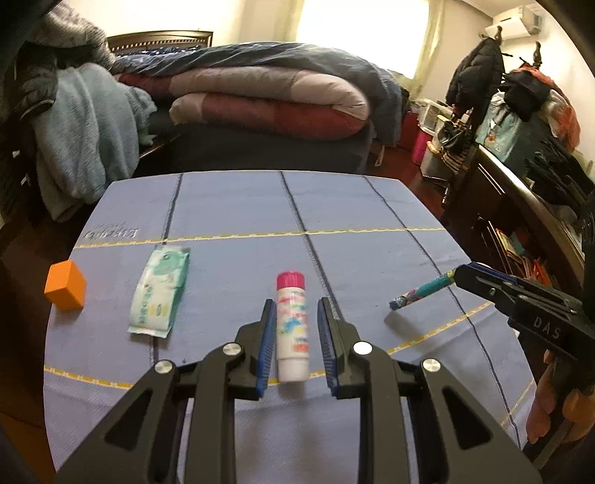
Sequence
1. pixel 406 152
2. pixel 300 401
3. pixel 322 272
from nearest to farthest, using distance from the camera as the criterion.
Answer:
pixel 300 401 → pixel 322 272 → pixel 406 152

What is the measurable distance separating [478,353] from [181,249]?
34.8 centimetres

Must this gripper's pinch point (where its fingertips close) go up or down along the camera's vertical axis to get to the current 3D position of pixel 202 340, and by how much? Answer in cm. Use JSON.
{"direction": "down", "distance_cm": 4.0}

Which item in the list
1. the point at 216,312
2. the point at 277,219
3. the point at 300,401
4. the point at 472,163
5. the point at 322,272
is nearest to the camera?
the point at 300,401

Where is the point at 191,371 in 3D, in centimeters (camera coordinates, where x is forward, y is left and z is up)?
(6.9, 4.0, -4.6)

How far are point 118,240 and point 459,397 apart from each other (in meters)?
0.32

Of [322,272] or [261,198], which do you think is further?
[261,198]

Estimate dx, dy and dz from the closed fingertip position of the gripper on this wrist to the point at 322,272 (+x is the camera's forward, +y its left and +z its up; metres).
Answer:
(0.103, -0.025, 0.009)

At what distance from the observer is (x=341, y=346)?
0.259 feet

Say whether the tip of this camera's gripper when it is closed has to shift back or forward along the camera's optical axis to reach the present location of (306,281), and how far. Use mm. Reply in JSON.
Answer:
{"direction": "forward", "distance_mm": 92}

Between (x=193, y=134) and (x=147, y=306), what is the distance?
1.868 ft

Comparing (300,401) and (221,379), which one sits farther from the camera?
(300,401)

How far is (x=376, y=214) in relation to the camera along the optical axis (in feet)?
1.09

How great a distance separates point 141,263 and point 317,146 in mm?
437

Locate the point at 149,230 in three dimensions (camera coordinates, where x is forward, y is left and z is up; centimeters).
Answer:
(23.0, 17.7, 2.0)

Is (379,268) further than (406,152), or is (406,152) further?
(406,152)

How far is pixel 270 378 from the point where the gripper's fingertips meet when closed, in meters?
0.07

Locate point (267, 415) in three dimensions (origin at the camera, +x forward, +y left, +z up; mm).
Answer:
(130, 22, -120)

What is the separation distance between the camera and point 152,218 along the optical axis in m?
0.24

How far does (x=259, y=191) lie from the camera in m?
0.32

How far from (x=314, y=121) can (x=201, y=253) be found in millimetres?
384

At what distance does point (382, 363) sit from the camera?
6.8cm

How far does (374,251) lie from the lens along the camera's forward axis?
0.27m

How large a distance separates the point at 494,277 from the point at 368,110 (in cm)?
42.3

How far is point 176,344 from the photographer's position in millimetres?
153

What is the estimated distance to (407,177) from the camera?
70.28 inches

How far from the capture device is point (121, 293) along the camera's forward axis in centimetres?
16.8
